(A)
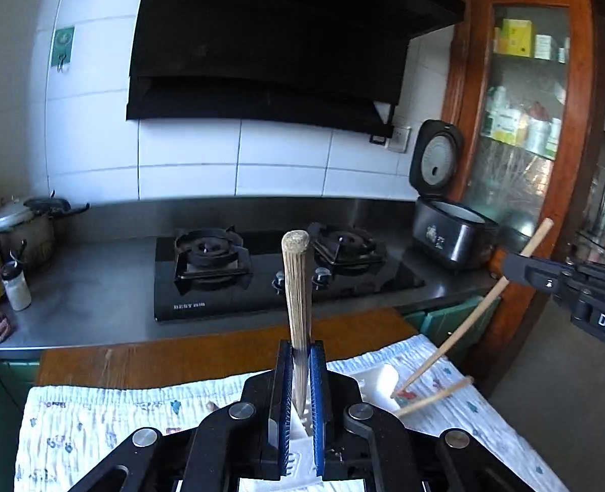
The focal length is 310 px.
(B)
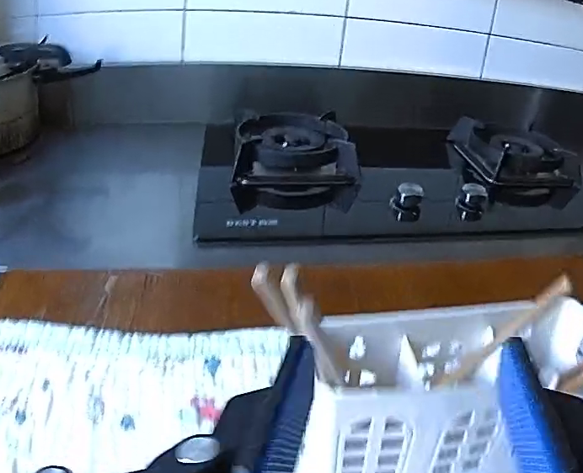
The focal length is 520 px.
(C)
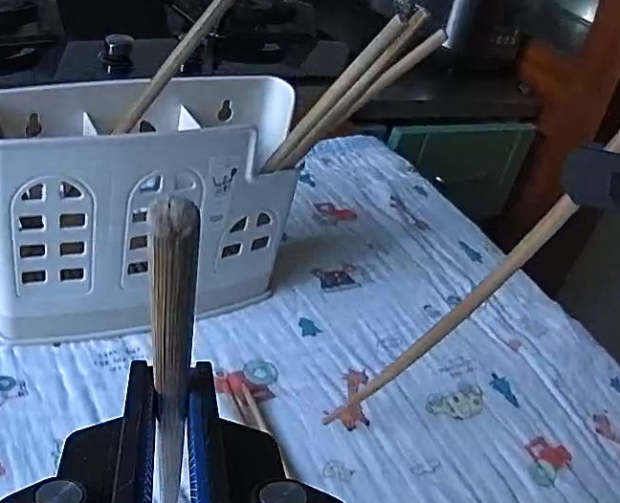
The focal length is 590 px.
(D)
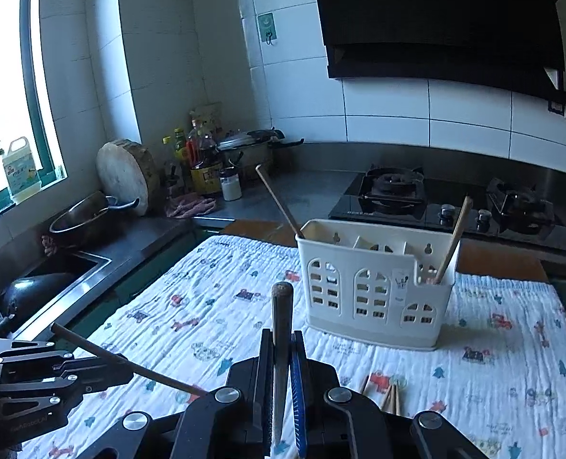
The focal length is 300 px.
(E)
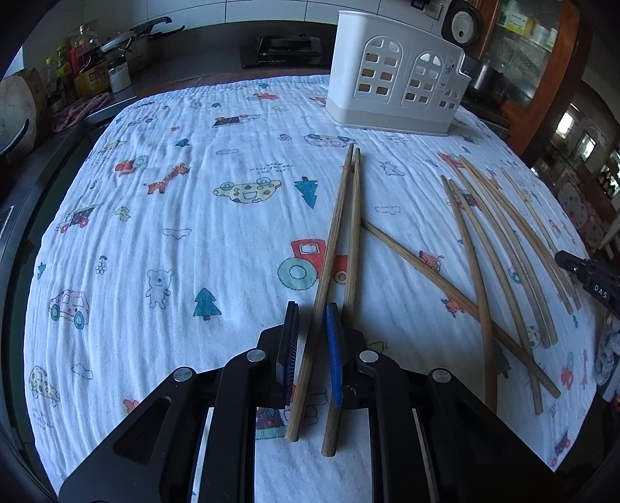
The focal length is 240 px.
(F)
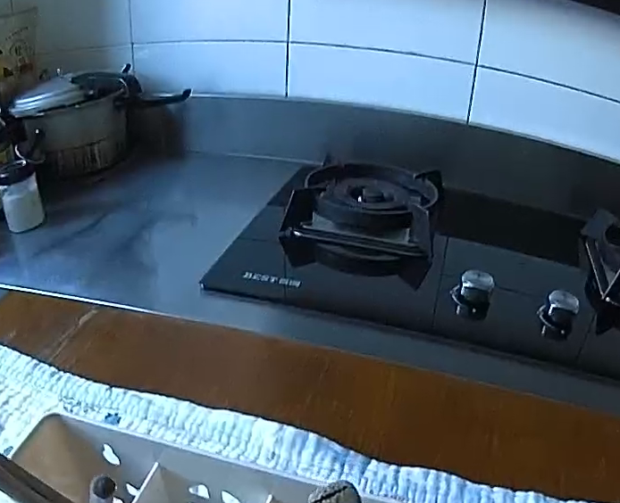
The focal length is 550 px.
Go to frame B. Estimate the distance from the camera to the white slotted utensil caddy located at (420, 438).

11.4 in

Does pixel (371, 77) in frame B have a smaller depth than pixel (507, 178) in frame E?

no

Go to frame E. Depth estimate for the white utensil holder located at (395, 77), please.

8.0 in

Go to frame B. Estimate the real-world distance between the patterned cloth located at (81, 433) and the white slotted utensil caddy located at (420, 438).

11.0 in

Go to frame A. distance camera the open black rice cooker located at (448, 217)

37.6 in

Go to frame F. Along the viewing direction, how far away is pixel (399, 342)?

22.6 in

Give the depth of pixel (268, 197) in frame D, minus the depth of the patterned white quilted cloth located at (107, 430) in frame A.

25.2 in

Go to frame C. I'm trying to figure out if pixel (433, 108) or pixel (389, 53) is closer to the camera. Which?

pixel (389, 53)

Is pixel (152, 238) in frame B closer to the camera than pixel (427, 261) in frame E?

no

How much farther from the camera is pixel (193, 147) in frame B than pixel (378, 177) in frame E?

28.7 in

